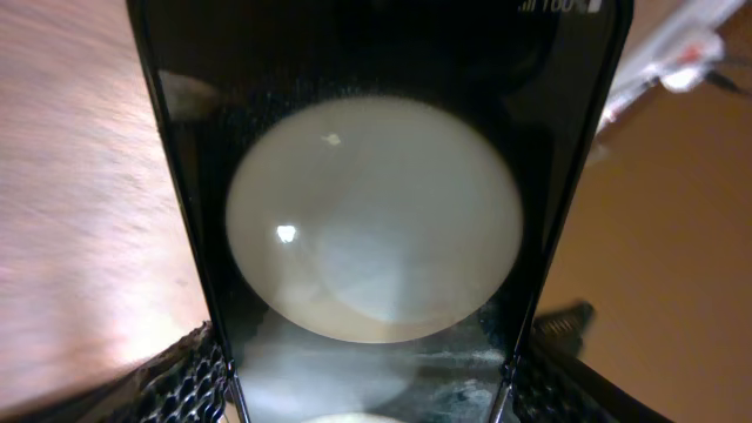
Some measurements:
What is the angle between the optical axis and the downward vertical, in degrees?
69°.
